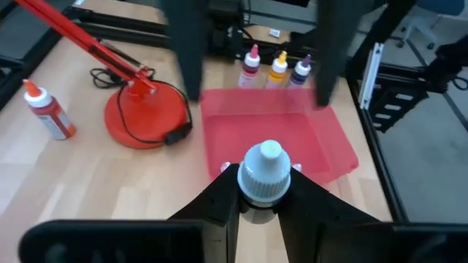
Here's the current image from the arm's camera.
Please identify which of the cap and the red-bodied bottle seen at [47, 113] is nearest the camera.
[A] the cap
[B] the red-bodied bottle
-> A
